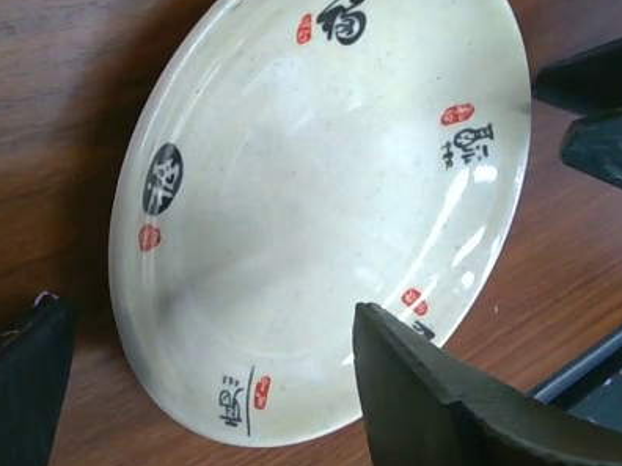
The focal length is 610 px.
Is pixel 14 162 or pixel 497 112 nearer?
pixel 14 162

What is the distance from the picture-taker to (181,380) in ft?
0.524

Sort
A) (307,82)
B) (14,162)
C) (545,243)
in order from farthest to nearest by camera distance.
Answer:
(545,243)
(307,82)
(14,162)

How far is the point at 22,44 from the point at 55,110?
0.015 m

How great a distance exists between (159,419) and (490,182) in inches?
5.36

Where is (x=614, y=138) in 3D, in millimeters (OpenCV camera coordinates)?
(83, -26, 176)

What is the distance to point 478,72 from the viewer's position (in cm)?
19.9

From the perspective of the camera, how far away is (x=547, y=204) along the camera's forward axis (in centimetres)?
28.0

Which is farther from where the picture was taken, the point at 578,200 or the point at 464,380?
the point at 578,200

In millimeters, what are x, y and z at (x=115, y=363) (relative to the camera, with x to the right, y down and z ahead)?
(-53, 35, 161)

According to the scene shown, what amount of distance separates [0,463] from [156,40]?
0.306ft

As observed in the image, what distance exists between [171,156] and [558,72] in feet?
0.527

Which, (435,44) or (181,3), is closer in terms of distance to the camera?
(181,3)

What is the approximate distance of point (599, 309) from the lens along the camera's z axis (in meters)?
0.360

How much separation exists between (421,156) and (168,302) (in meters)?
0.099

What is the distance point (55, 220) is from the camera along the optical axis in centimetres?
13.6

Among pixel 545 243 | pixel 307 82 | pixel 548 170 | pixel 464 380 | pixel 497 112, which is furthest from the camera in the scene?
pixel 545 243

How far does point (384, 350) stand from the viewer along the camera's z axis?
0.121m

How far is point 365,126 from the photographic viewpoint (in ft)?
0.611

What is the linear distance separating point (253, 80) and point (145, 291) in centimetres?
5.9

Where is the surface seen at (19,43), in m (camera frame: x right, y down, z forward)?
(-0.060, -0.039, 0.118)

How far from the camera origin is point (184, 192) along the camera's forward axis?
151 millimetres

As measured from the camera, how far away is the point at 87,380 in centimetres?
15.8
